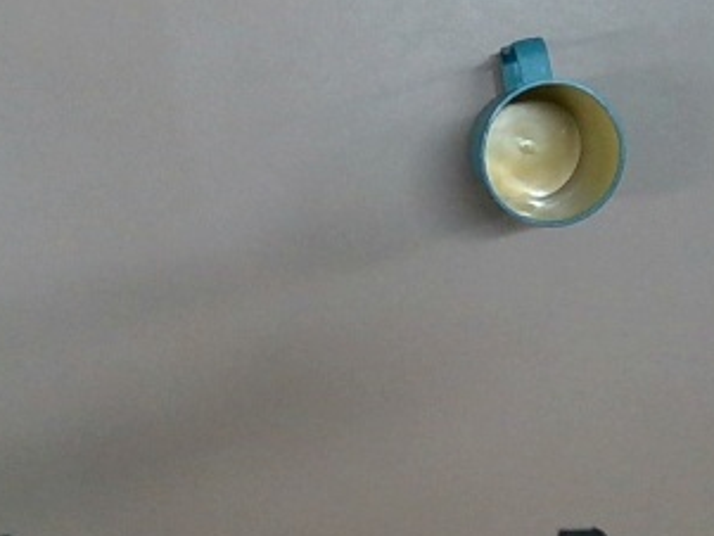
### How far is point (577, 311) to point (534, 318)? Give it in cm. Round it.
3 cm

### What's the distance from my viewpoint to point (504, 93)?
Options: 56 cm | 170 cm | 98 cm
56 cm

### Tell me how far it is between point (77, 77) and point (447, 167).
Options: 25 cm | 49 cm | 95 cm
25 cm

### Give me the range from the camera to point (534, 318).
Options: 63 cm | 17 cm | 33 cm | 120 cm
63 cm

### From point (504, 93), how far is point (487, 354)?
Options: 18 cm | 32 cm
18 cm

